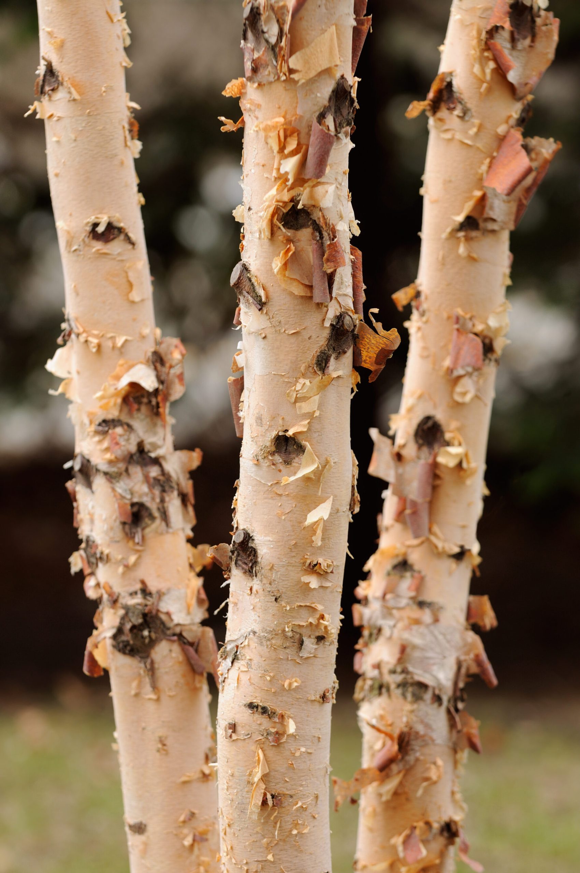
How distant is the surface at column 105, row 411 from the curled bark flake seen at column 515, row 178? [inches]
10.6
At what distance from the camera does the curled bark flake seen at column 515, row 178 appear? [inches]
27.0
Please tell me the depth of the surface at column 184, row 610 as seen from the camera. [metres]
0.673
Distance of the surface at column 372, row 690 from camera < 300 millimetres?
No
